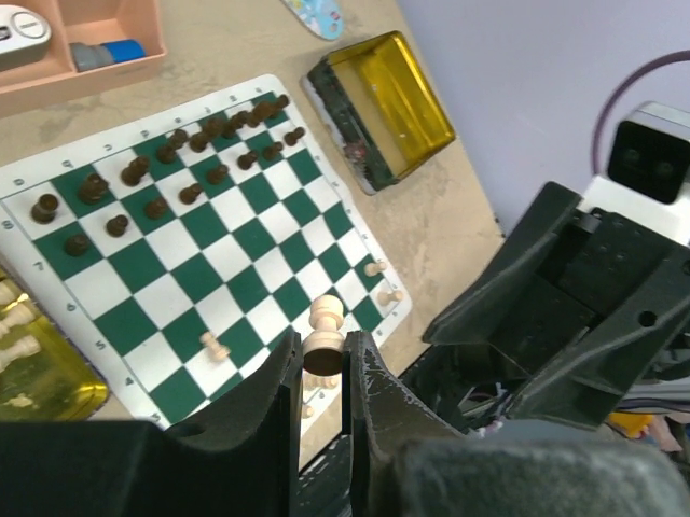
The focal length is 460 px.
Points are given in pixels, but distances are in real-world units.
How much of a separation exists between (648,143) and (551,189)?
5.1cm

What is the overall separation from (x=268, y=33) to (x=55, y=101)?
0.264 meters

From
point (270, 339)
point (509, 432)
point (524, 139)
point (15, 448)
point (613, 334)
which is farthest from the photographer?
point (524, 139)

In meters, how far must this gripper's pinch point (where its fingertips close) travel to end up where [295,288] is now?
0.348

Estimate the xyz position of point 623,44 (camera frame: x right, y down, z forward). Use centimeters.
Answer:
(37.7, -28.9, 61.3)

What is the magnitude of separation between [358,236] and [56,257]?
31.7cm

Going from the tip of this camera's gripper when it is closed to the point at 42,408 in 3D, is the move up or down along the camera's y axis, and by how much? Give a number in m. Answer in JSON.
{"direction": "down", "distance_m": 0.080}

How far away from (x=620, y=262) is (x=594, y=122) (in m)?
0.530

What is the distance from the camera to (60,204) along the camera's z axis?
0.372 metres

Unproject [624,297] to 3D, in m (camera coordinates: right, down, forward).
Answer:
(0.145, 0.020, 0.234)

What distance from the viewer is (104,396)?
0.317 m

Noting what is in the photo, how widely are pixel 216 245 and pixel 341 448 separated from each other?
0.245 metres

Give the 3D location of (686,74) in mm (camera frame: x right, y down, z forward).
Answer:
(441, -237, 582)

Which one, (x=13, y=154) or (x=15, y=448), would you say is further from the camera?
(x=13, y=154)

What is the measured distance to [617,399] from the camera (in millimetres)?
226

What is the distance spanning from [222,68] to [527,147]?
499 mm

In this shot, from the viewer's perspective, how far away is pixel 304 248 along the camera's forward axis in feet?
1.678

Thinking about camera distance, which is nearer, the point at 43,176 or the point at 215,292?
the point at 43,176

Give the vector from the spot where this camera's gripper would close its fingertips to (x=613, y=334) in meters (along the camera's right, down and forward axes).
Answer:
(0.126, 0.008, 0.058)

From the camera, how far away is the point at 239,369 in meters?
0.434

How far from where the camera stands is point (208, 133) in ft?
1.405

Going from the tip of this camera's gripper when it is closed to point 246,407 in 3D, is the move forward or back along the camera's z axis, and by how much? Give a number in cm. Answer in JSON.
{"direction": "back", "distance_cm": 6.2}

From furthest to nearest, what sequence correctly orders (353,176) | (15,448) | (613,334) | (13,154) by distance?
(353,176) > (13,154) > (613,334) > (15,448)

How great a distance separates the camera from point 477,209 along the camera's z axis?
74.9cm

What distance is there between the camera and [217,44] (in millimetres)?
503

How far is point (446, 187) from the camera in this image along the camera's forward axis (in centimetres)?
70.9

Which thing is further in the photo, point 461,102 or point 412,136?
point 461,102
